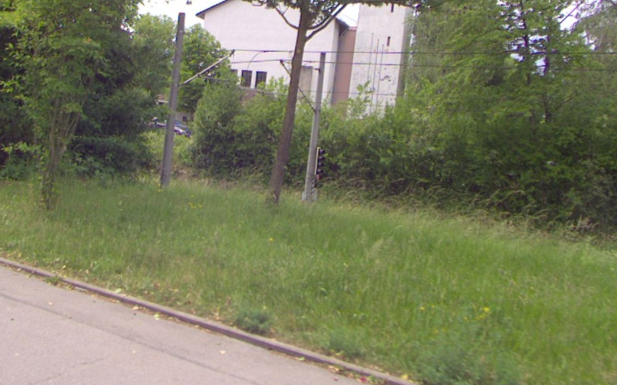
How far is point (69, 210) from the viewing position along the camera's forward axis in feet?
26.5

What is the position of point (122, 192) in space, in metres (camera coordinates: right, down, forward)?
(-3.09, 0.01, 10.73)

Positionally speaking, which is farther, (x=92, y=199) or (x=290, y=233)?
(x=92, y=199)

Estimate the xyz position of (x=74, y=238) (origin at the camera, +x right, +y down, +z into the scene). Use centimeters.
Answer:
(-248, 48, 681)

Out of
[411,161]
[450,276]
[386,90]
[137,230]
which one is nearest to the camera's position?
[450,276]

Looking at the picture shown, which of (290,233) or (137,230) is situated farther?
(290,233)

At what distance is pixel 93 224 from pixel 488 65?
23711mm

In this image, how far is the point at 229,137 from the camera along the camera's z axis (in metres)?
36.4

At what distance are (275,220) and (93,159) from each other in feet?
18.5

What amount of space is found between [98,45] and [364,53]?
2420 inches

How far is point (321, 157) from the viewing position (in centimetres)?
2853

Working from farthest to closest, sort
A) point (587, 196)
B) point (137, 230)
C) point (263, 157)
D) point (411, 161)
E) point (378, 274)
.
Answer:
point (263, 157), point (411, 161), point (587, 196), point (137, 230), point (378, 274)

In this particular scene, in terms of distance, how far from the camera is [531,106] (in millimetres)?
26428

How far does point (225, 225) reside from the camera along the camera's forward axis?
8386 millimetres

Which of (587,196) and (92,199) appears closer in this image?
(92,199)

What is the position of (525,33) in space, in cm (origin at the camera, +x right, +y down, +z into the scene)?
(845, -606, 2713)

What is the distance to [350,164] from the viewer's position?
33.7 m

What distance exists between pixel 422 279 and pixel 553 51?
23.5 metres

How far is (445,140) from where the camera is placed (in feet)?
98.1

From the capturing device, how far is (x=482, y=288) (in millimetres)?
6671

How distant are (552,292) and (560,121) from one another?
932 inches

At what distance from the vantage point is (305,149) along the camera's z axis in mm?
33897

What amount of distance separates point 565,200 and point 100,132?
20.8 m
